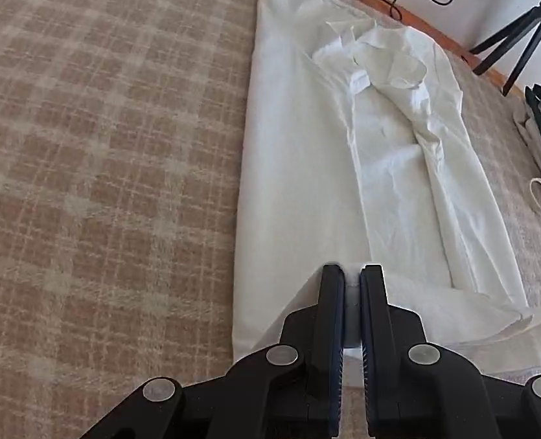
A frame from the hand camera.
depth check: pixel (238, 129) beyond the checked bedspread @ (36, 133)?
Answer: yes
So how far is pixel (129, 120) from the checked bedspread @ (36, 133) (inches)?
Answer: 2.3 in
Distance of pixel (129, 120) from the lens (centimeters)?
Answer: 22.0 cm
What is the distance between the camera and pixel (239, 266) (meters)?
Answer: 0.201 m
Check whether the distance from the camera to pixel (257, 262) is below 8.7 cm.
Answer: no
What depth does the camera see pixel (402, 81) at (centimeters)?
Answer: 34.3 cm
